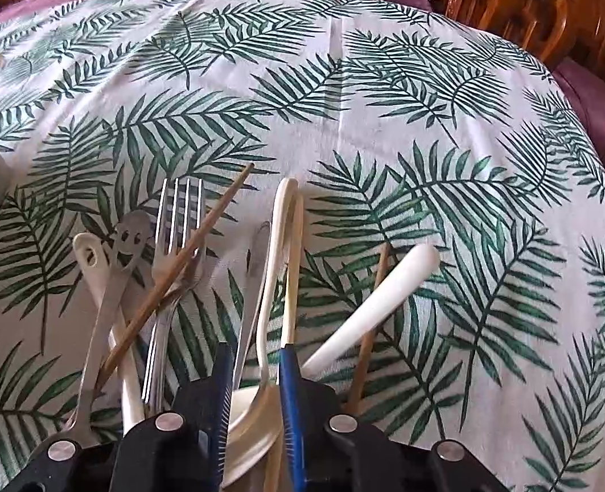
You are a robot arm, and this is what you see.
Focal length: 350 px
**Question:** Pixel (73,447) — depth? [centimetres] A rough figure will do. Answer in JSON.
**Answer:** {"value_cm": 6}

**Question:** Pixel (3,474) is how far from the camera? [centimetres] A rough figure will do. Answer in JSON.
**Answer:** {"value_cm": 10}

**Question:** I wonder if pixel (420,468) is further away from the camera than pixel (27,200). Answer in JSON.
**Answer:** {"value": false}

**Question:** What distance separates pixel (420,468) from pixel (30,326)? [centimetres] A rough figure will do. Answer in JSON.
**Answer:** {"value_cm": 19}

